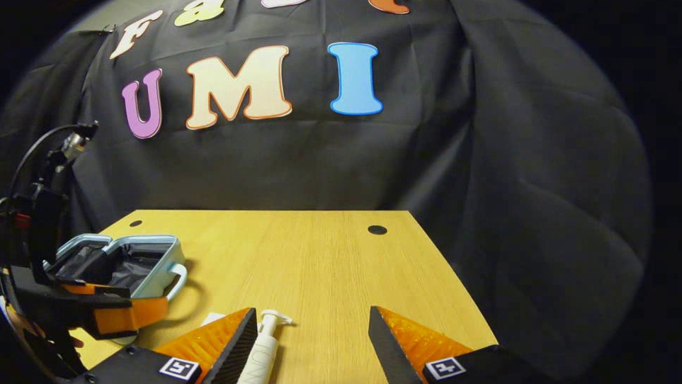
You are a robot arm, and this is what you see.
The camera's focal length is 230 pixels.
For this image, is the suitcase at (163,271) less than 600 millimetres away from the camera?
Yes
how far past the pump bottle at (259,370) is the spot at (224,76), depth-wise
With the pump bottle at (259,370) set to zero depth, the spot at (224,76) sits at 456 millimetres.
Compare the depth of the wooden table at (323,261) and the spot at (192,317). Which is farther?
Of the wooden table at (323,261) and the spot at (192,317), the more remote from the camera is the wooden table at (323,261).
